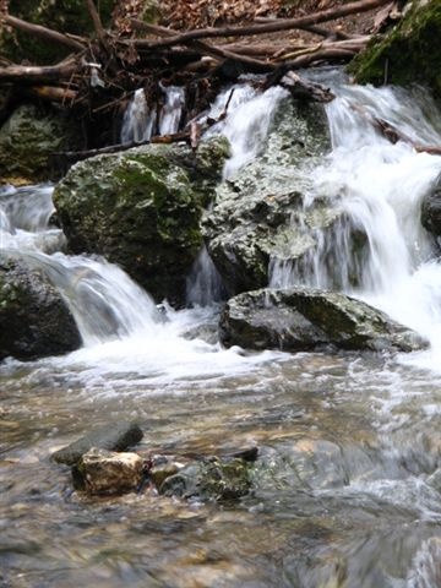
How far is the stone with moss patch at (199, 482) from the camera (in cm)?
285.0
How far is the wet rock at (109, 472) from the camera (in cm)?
286.7
